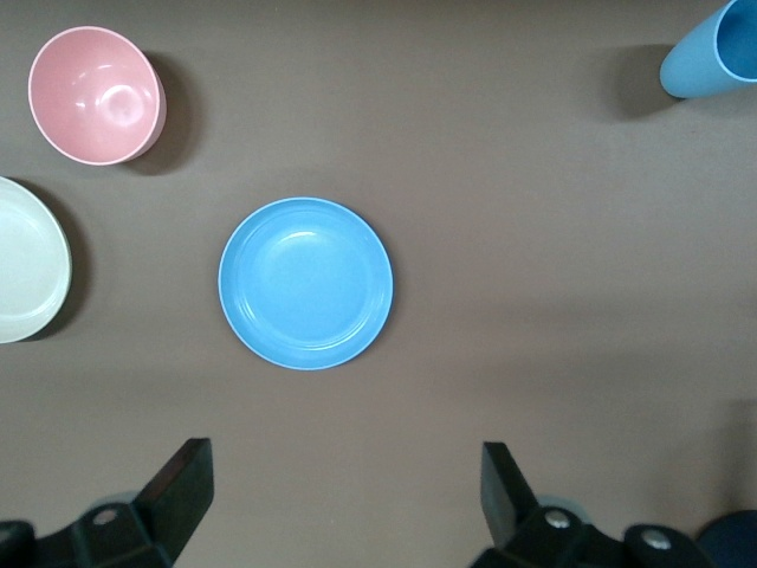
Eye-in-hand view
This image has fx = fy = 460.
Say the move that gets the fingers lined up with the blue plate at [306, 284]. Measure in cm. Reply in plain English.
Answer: The horizontal and vertical correction to target the blue plate at [306, 284] is 7.3 centimetres left and 1.8 centimetres up.
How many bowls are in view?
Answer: One bowl
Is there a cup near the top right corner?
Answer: Yes, there is
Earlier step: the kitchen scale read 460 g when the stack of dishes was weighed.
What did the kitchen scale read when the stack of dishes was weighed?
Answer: The kitchen scale read 460 g.
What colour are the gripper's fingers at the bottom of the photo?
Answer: Black
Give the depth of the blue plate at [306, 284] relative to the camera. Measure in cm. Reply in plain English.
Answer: The distance between the camera and the blue plate at [306, 284] comes out to 53.6 centimetres.
